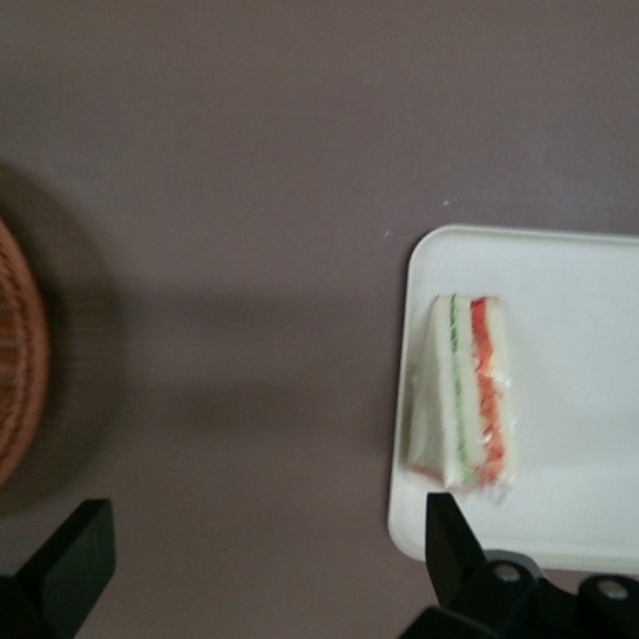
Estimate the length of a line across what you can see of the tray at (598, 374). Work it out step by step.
Real size ≈ 27.1 cm
Endpoints: (586, 570), (607, 236)
Apparent size = √((607 − 586)² + (570 − 236)²) = 335 px
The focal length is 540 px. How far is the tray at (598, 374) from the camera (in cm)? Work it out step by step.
Distance from the camera = focal length × real size / apparent size = 540 × 27.1 / 335 = 43.7 cm
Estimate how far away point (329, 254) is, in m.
0.411
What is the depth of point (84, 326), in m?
0.419
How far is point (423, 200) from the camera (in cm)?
40.4
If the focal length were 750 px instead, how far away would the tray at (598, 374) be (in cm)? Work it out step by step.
Distance from the camera = focal length × real size / apparent size = 750 × 27.1 / 335 = 60.7 cm
